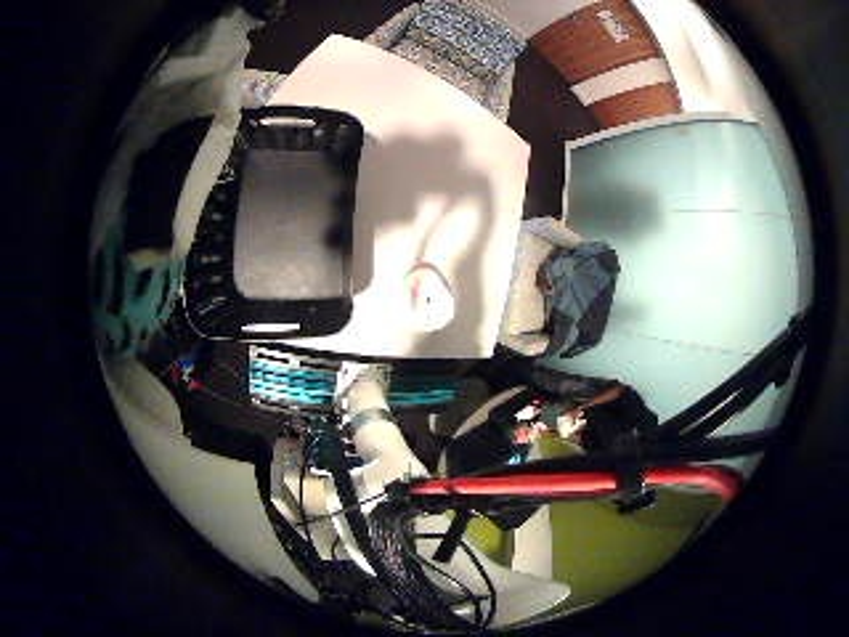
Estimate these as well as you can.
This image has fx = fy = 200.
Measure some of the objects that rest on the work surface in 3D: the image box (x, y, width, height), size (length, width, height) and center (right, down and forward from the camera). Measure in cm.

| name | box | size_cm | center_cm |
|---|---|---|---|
| white round object | [406, 263, 48, 69] | [14.2, 9.4, 8.8] | [0.0, -4.9, 44.3] |

